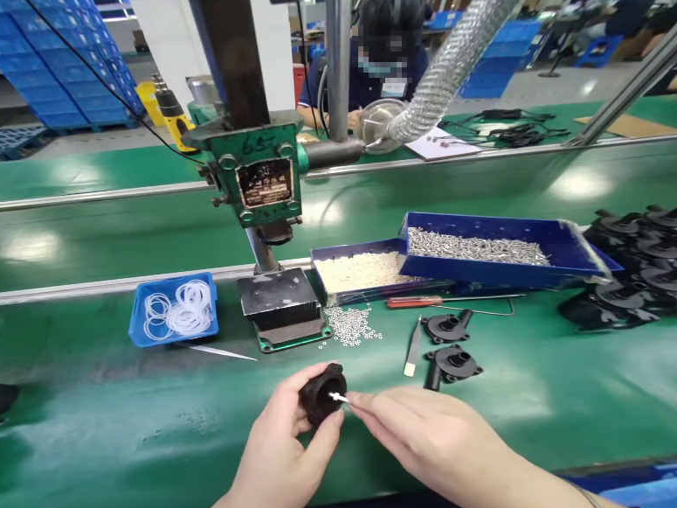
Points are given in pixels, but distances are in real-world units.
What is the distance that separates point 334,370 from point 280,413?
71 mm

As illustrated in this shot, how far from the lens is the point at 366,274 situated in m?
0.499

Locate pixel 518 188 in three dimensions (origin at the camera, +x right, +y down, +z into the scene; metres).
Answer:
(0.596, -0.287, 1.069)

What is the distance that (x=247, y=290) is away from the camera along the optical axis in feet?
1.121

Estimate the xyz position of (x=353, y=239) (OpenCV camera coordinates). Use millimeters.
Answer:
(47, -64, 1005)

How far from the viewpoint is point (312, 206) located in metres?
0.889

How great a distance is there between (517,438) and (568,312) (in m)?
0.255

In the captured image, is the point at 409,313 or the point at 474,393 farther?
the point at 409,313

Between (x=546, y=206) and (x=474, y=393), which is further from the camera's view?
(x=546, y=206)

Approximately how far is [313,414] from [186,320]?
0.280m

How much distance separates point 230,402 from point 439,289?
400mm

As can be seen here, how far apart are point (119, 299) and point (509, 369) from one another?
62.9 cm

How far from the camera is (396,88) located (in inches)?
43.82

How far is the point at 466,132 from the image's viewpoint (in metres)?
1.046

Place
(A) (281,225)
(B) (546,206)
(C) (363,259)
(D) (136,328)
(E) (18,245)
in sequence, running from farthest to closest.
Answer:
1. (B) (546,206)
2. (E) (18,245)
3. (C) (363,259)
4. (D) (136,328)
5. (A) (281,225)

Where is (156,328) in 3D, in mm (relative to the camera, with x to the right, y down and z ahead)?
(-288, 156, 383)

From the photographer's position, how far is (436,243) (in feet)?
1.544

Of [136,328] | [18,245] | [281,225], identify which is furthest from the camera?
[18,245]

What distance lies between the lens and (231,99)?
14.8 centimetres

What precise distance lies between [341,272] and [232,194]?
1.106 feet

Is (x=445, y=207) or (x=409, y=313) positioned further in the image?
(x=445, y=207)

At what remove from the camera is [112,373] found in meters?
0.335

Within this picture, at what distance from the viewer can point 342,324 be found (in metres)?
0.427
